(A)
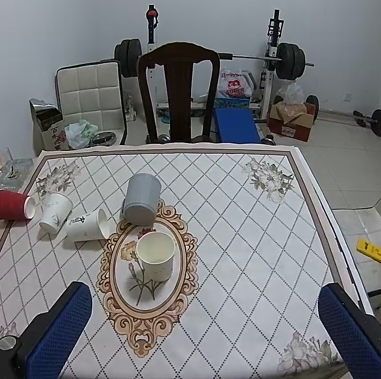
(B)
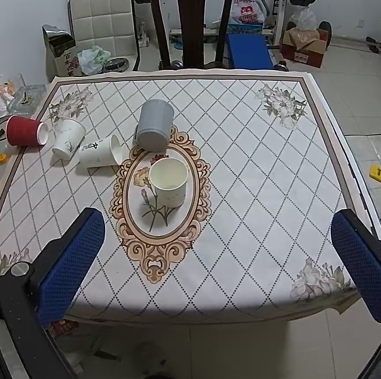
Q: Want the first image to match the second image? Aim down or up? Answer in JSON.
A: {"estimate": "down"}
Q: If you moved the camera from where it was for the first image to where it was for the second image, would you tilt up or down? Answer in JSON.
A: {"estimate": "down"}
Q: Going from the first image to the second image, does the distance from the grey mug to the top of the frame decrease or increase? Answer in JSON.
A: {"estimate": "decrease"}
